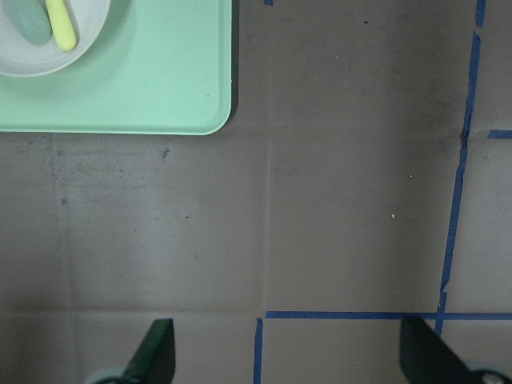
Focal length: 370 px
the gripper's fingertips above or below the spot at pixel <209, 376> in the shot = above
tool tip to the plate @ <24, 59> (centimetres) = 41.9
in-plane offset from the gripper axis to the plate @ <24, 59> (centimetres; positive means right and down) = (-27.2, -17.9)
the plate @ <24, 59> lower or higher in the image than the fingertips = higher
